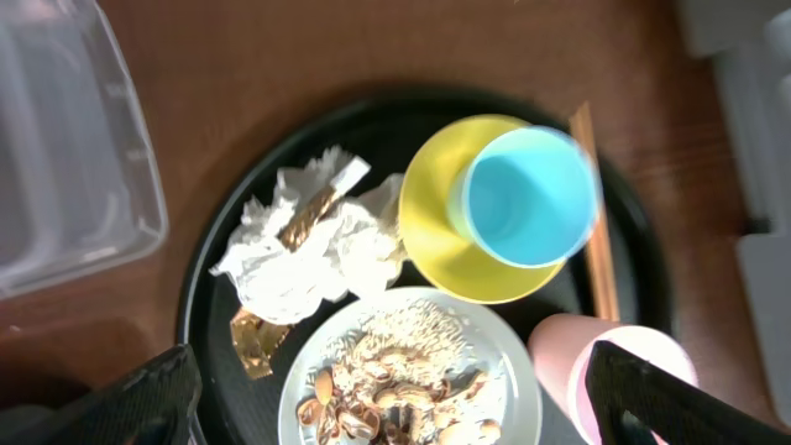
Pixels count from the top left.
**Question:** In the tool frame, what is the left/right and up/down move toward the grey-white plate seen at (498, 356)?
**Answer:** right 0.077 m, down 0.152 m

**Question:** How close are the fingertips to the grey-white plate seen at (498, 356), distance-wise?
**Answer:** 0.233 m

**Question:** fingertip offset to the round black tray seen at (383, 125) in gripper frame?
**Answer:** left 0.010 m, up 0.006 m, forward 0.229 m

